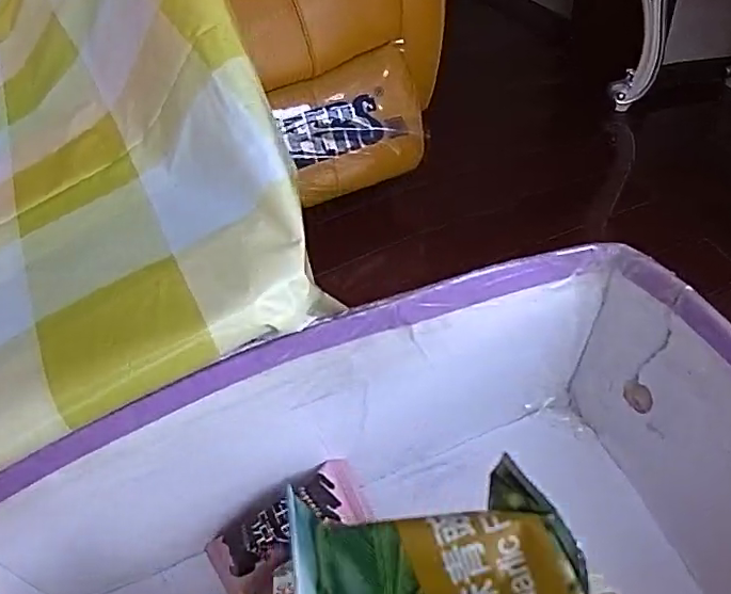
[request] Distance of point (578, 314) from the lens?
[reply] Its depth is about 28.0 cm.
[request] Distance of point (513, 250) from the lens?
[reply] Its depth is about 109.9 cm.
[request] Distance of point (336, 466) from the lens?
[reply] Its depth is about 28.7 cm.
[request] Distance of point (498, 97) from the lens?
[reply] Its depth is about 146.2 cm.
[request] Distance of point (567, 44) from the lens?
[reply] Its depth is about 166.6 cm.
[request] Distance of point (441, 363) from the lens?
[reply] Its depth is about 26.9 cm.
